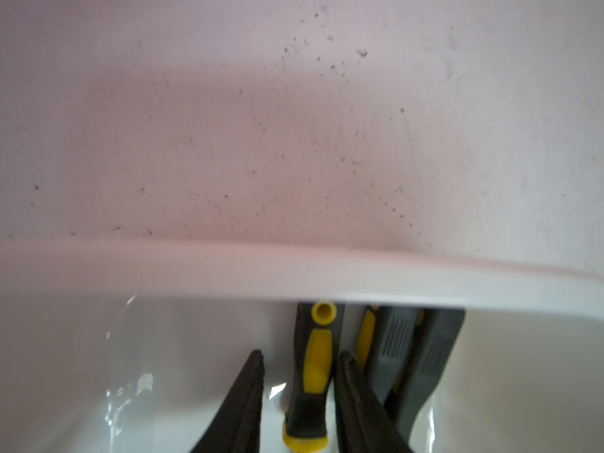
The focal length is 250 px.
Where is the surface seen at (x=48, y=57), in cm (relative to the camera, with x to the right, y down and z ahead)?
(-8.4, -5.2, 8.2)

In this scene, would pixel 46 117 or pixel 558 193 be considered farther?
pixel 558 193

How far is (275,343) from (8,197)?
0.104m

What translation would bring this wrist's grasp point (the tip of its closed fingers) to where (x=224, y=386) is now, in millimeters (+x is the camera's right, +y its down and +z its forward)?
(-30, 10, 4)

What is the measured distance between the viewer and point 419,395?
0.084m

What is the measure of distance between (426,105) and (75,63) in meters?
0.124

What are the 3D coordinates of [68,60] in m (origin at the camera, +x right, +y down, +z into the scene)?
(-0.078, -0.051, 0.082)

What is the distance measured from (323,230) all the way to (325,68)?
5.5cm

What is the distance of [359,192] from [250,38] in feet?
0.211

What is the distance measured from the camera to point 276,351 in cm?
10.0

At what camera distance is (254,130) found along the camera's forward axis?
0.091 meters

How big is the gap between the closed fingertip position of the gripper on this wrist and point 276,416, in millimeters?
26

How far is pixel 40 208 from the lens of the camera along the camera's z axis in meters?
0.086

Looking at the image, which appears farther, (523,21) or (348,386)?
(523,21)

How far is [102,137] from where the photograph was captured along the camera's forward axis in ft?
0.281

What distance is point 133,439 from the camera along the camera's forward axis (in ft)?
0.323

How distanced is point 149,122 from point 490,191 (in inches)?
5.18

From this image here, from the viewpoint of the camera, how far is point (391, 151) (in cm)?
9.7

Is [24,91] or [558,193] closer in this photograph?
[24,91]

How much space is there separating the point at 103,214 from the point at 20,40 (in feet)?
0.188

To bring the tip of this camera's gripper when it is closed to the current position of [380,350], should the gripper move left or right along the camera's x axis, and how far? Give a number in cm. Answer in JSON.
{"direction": "right", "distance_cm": 2.7}

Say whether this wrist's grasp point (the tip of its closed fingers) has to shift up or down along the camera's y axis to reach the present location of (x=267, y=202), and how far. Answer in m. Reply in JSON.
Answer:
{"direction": "up", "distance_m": 0.058}

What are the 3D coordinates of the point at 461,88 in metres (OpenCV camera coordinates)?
(0.061, -0.050, 0.097)

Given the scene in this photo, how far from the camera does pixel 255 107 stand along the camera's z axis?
0.295 ft

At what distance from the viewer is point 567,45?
101 mm
